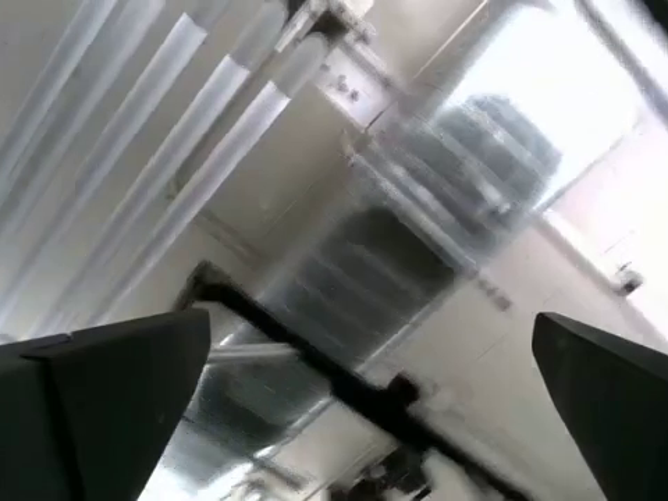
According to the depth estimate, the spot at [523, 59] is ninety-eight centimetres from the camera.
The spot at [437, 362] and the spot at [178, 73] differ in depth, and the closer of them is the spot at [178, 73].
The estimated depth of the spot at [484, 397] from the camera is two hundred forty-four centimetres.
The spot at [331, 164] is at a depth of one hundred eighty-nine centimetres.
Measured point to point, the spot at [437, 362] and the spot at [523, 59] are one hundred seventy-three centimetres apart.
